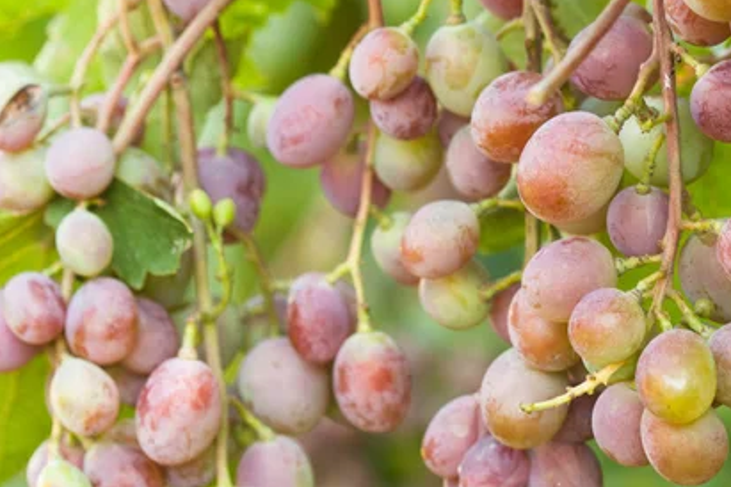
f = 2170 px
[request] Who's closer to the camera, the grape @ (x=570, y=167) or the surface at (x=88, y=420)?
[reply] the grape @ (x=570, y=167)
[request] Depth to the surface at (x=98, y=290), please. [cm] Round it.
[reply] 48 centimeters from the camera.
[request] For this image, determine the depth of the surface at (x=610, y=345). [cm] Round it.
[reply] Estimated at 41 centimeters.
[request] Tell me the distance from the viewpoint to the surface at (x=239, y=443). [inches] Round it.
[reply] I'd estimate 20 inches.
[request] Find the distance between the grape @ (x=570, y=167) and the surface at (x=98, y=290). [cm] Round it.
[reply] They're about 12 centimeters apart.
